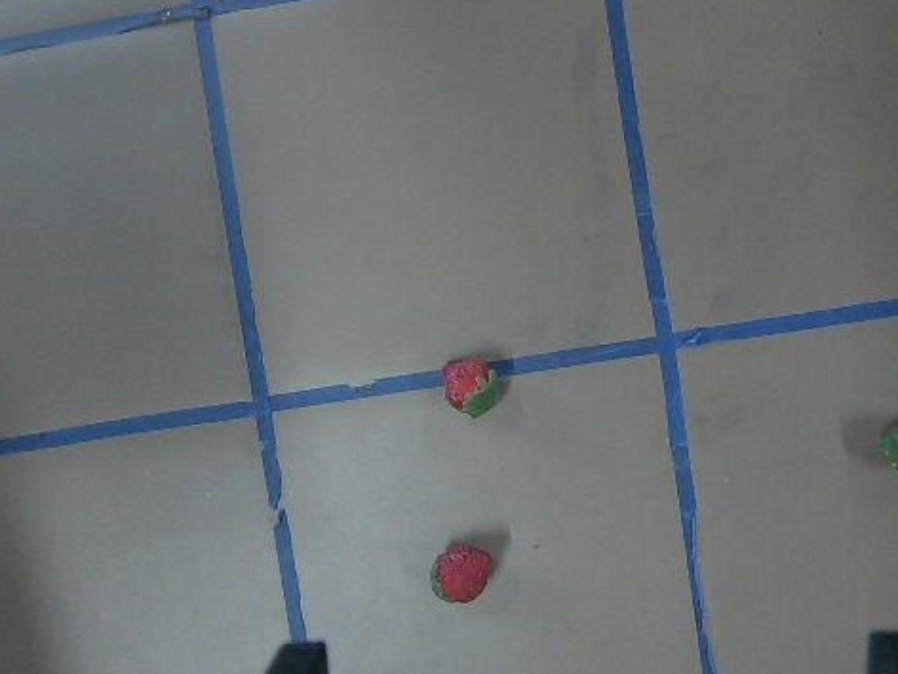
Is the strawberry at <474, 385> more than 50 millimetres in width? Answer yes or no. No
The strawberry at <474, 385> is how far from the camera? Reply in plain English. I'd say 500 millimetres.
